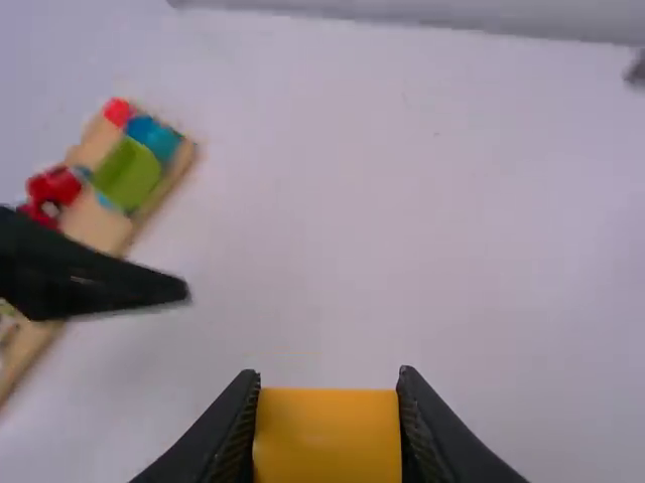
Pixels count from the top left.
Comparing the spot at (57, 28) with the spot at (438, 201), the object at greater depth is the spot at (57, 28).
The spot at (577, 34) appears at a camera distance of 26.7 centimeters.
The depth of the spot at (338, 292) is 26.3 centimeters.
